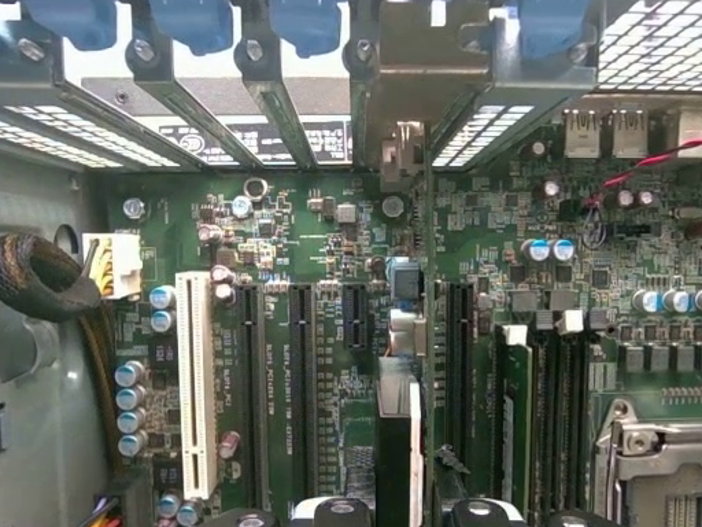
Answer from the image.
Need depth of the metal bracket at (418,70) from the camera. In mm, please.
98 millimetres.
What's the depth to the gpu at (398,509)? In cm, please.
12.7 centimetres.
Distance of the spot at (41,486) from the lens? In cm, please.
17.7 centimetres.
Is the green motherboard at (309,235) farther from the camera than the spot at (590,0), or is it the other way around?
The green motherboard at (309,235).
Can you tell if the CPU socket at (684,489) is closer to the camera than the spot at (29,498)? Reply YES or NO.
NO.
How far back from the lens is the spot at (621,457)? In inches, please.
8.2 inches.
